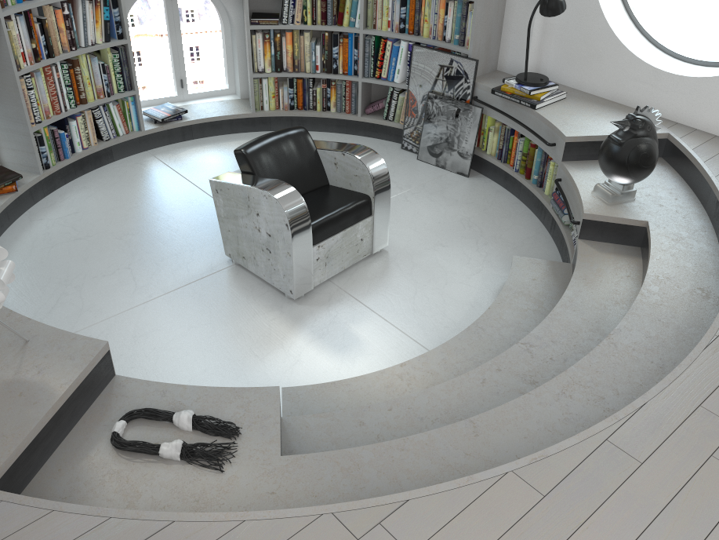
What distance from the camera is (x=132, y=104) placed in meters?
5.39

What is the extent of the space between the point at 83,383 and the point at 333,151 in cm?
222

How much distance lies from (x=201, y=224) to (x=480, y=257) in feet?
6.16

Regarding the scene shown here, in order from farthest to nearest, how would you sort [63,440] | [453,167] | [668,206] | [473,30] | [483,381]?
1. [453,167]
2. [473,30]
3. [668,206]
4. [483,381]
5. [63,440]

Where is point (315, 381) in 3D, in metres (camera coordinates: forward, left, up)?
(3.50, 0.22, -0.56)

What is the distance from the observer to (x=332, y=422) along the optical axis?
111 inches

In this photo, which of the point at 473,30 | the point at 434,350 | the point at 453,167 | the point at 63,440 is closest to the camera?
the point at 63,440

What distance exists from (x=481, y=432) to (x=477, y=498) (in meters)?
0.46

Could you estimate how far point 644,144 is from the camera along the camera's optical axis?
3.79 meters

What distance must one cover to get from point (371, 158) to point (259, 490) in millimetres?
2323

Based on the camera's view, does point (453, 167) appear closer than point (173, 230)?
No

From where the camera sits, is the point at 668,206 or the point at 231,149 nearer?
the point at 668,206

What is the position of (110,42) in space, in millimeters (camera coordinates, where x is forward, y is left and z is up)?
(5030, 1814, 1656)

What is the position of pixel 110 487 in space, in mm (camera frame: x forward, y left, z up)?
(2337, 830, -724)

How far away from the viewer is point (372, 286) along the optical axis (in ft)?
13.7

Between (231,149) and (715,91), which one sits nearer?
(715,91)

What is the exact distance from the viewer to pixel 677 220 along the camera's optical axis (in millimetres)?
3872

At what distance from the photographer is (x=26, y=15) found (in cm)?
446

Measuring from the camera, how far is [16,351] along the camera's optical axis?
2.62 metres

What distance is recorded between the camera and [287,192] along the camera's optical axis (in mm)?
3763

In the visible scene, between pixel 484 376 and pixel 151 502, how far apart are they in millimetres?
1476

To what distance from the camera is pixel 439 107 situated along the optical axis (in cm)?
533

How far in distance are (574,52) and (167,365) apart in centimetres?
353
